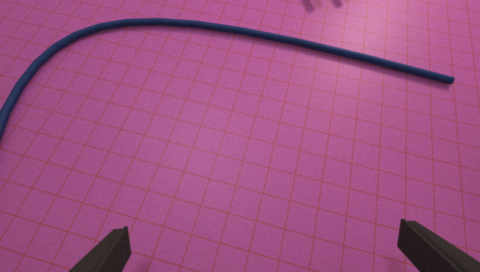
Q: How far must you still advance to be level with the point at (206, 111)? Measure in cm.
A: Roughly 5.6 centimeters.
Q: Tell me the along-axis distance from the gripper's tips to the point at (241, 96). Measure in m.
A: Roughly 0.062 meters ahead of the tips.
